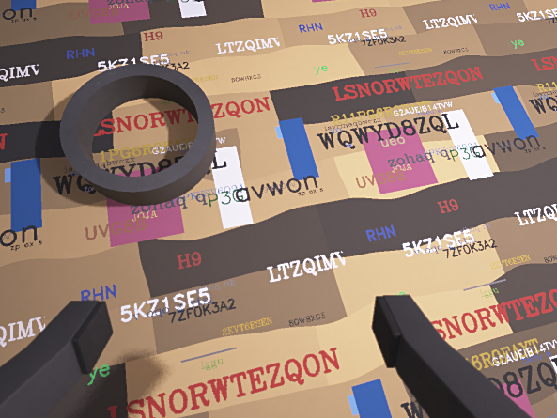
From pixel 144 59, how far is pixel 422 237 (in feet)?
0.811

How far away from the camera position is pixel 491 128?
281mm

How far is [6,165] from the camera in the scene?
0.756 feet

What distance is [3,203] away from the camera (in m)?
0.222

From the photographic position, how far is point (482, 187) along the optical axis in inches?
10.30

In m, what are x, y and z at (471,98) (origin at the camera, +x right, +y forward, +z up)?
(0.158, 0.289, 0.091)

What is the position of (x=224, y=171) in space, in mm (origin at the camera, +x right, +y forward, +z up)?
(-38, 245, 26)

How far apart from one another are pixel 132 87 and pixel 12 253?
133 millimetres

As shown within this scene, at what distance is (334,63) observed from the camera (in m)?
0.288

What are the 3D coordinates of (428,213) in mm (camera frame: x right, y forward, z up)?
(107, 250, -3)

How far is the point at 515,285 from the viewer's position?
0.781 feet

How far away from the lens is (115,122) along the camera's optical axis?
0.818 ft

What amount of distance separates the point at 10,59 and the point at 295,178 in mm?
231

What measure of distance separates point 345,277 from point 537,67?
0.859ft

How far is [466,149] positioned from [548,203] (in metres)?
0.070

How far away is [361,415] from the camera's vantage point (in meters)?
0.201

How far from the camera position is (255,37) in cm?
28.9

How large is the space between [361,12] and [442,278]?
0.236 metres
